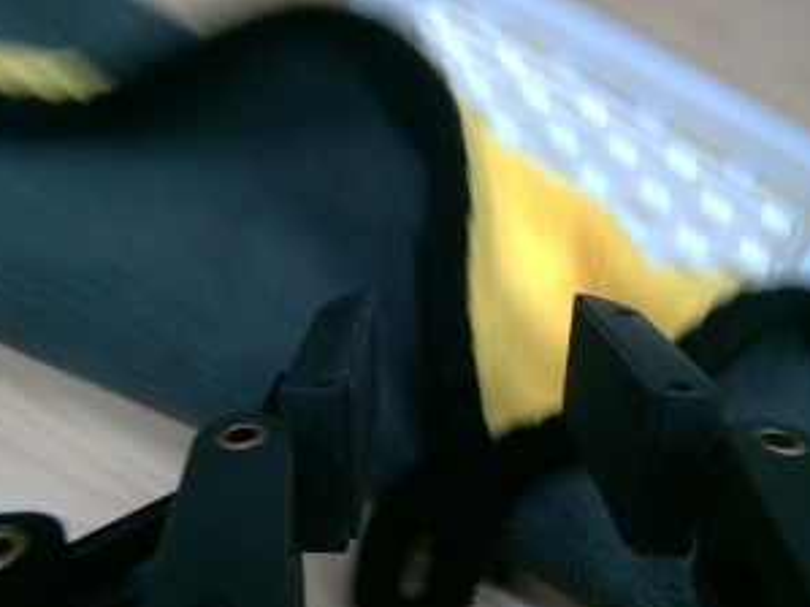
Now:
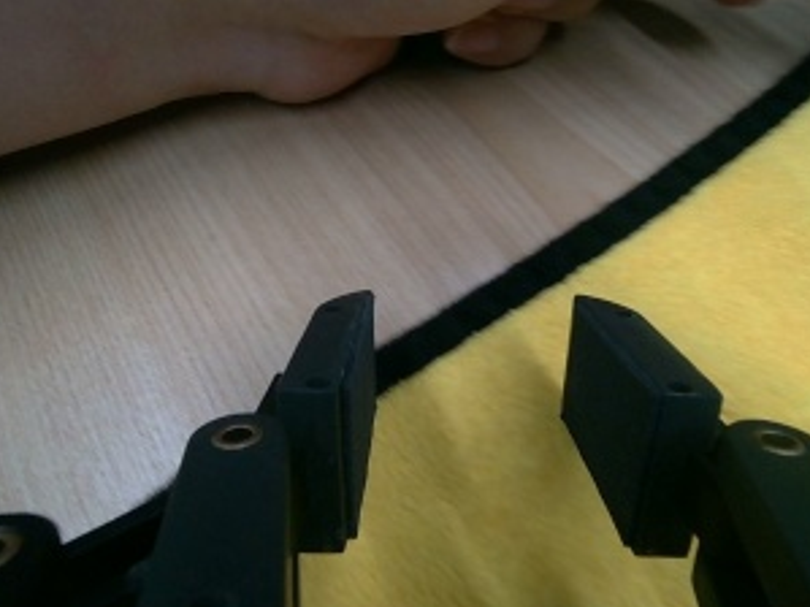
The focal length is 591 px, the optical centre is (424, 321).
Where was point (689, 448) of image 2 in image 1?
on the gripper
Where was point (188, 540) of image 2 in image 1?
on the gripper
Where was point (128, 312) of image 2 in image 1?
out of view
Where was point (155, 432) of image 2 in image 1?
out of view
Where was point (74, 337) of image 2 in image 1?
out of view
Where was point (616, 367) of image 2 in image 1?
on the gripper
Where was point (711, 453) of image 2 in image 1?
on the gripper
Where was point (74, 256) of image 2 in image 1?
out of view
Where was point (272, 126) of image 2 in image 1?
out of view
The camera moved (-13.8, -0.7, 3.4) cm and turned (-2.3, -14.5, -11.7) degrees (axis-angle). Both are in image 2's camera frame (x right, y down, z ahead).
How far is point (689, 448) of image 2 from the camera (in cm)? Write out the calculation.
In image 1: it moves with the camera, so can't triangulate
Depth by eye ≈ 7.2 cm
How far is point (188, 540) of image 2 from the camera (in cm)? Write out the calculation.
In image 1: it moves with the camera, so can't triangulate
Depth by eye ≈ 5.4 cm
